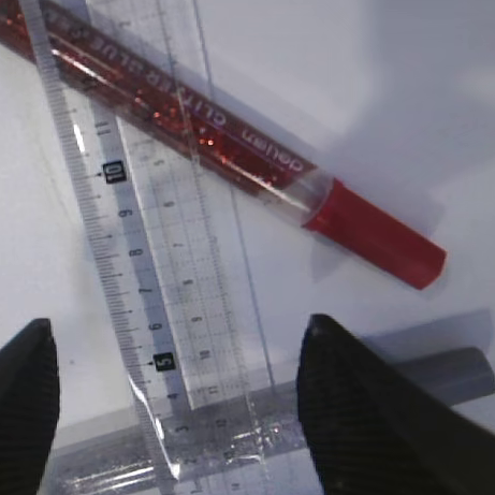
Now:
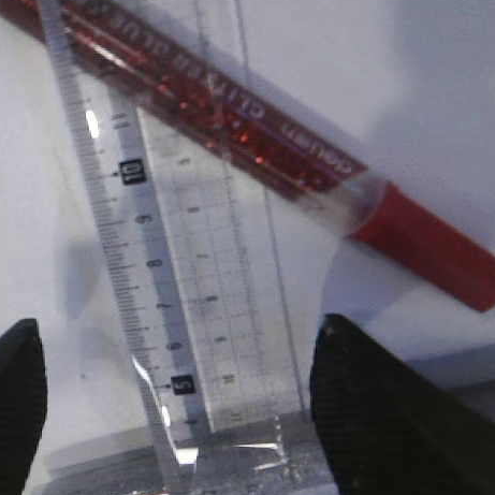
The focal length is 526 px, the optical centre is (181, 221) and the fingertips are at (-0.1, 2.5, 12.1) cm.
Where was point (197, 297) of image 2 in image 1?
[175, 281]
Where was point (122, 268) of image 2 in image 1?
[107, 258]
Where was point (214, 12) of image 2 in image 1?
[180, 37]
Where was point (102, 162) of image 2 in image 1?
[87, 164]
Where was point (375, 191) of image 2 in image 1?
[323, 186]
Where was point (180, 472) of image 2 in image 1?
[163, 444]
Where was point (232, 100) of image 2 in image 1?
[198, 110]
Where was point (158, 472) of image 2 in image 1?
[142, 446]
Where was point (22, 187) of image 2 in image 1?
[13, 189]
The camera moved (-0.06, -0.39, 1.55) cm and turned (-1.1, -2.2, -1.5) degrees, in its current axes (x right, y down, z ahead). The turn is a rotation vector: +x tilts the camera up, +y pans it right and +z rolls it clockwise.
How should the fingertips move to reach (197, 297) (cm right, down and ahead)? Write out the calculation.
In image 1: (175, 281)
Lens distortion: small
Corrected for the turn = (175, 281) rotated by (1.1, 2.2, 1.5) degrees = (194, 271)
Disparity in y = 271 - 297 = -26 px
Pixels from centre = 271 - 221 = 50 px
Depth = (focal length * move down - pixels from centre * move ahead) / disparity = (526 * (-0.39) - 50 * 1.55) / (-26) = (-205.14 - 77.5) / (-26) = -282.64 / (-26) = 10.9 cm
Right of the camera = (x - centre x) * depth / focal length = (197 - 181) * 10.9 / 526 = 0.3 cm
Down from the camera = (y - centre y) * depth / focal length = (297 - 221) * 10.9 / 526 = 1.6 cm
Offset = (right, down, depth) - fingertips = (0.3, 1.6, 10.9) - (-0.1, 2.5, 12.1) = (0.4, -0.9, -1.2) cm
Between the fingers? maybe
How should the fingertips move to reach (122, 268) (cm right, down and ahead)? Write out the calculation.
In image 1: (107, 258)
Lens distortion: small
Corrected for the turn = (107, 258) rotated by (1.1, 2.2, 1.5) degrees = (127, 246)
Disparity in y = 246 - 268 = -22 px
Pixels from centre = 246 - 221 = 25 px
Depth = (focal length * move down - pixels from centre * move ahead) / disparity = (526 * (-0.39) - 25 * 1.55) / (-22) = (-205.14 - 38.75) / (-22) = -243.89 / (-22) = 11.1 cm
Right of the camera = (x - centre x) * depth / focal length = (122 - 181) * 11.1 / 526 = -1.2 cm
Down from the camera = (y - centre y) * depth / focal length = (268 - 221) * 11.1 / 526 = 1.0 cm
Offset = (right, down, depth) - fingertips = (-1.2, 1.0, 11.1) - (-0.1, 2.5, 12.1) = (-1.1, -1.5, -1.0) cm
Between the fingers? no
